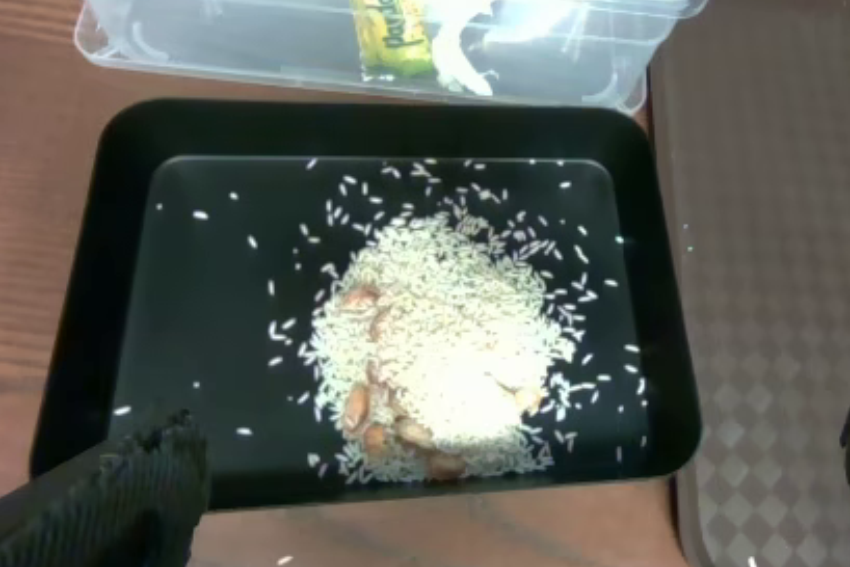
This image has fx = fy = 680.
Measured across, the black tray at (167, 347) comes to 191 millimetres.
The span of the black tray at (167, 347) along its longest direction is 276 millimetres.
